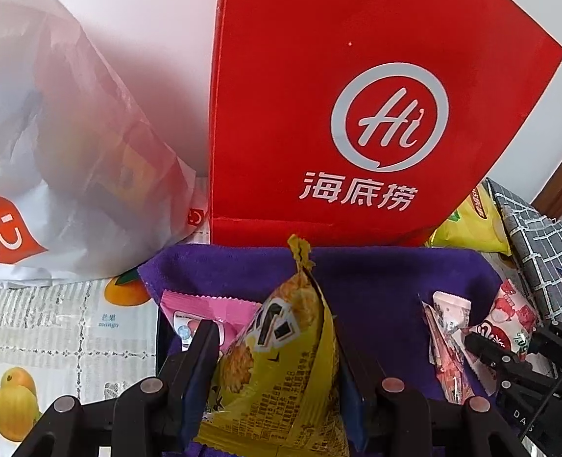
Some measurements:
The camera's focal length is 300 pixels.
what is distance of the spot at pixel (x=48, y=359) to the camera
169 mm.
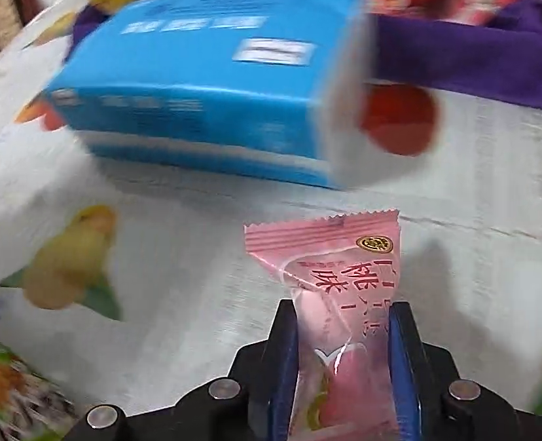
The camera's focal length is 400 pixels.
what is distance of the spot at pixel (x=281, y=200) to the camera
179 mm.
